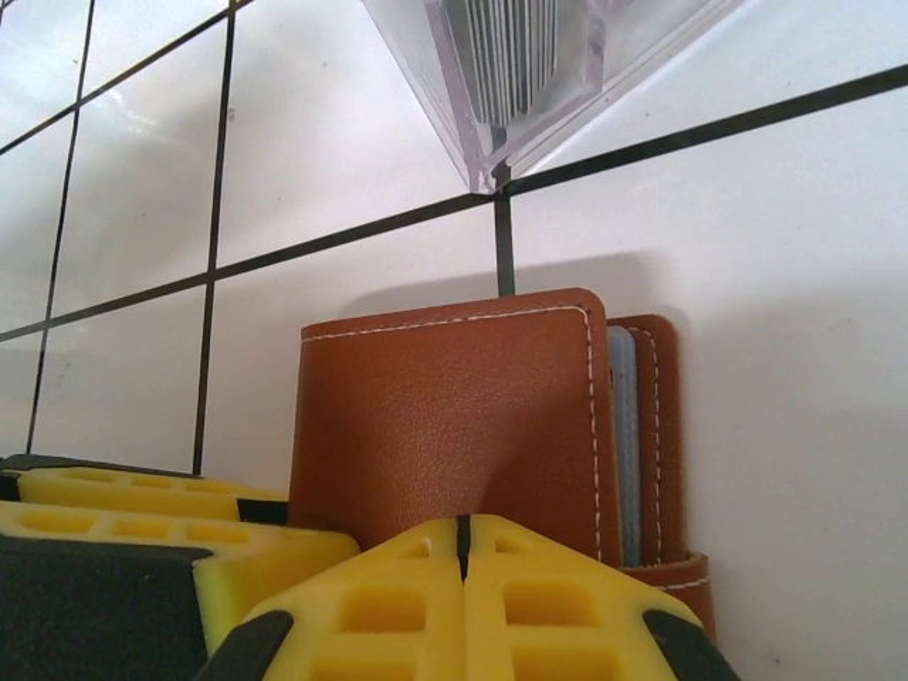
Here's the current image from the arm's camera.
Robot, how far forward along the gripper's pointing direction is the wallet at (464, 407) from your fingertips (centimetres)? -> approximately 1.8 cm
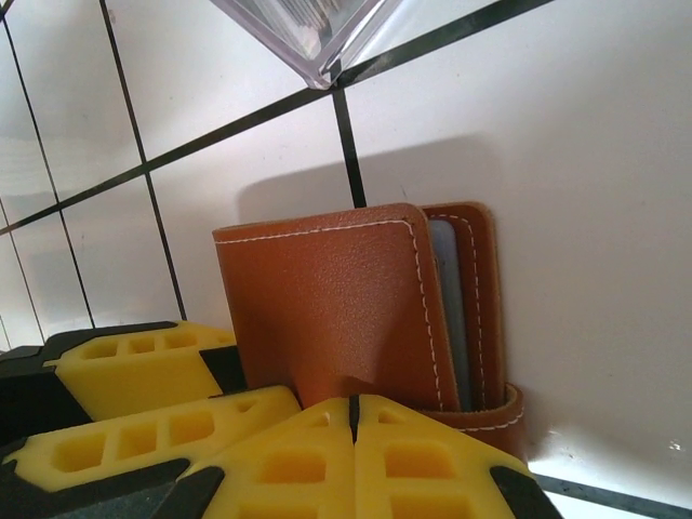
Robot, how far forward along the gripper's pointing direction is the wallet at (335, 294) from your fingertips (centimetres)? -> approximately 1.5 cm
